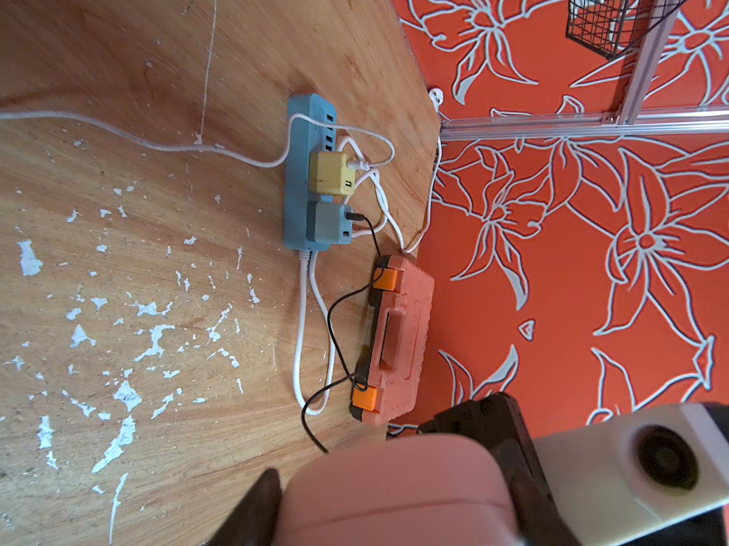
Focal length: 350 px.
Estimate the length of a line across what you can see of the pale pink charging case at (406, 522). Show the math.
Physical span ≈ 5.3 cm
Opposite edges: (271, 544), (512, 505)
Span in the image = sqrt((512 - 271)^2 + (544 - 505)^2) = 244 px
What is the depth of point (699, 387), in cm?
62.1
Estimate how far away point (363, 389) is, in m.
0.573
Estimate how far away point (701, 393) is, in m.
0.619
